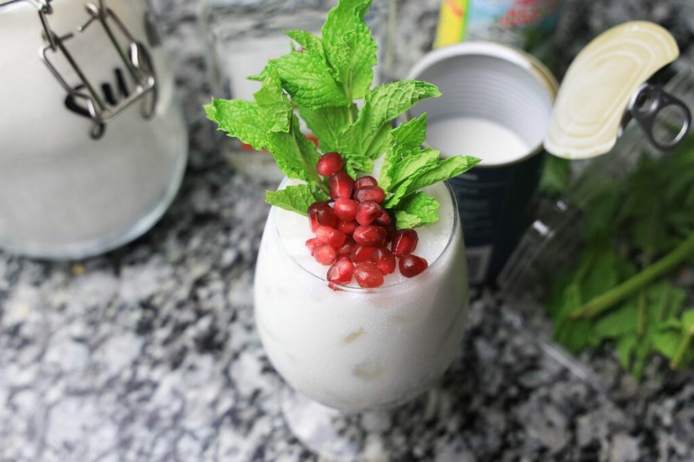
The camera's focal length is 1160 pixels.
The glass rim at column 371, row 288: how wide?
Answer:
6.1 cm
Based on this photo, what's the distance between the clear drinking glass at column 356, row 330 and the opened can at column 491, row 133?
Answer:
Around 18.2 cm, point to point.
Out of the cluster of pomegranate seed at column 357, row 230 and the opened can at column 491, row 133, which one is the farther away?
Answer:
The opened can is more distant.
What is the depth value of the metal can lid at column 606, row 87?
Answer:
Depth: 51.6 cm.
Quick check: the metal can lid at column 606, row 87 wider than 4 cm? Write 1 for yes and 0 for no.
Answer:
1
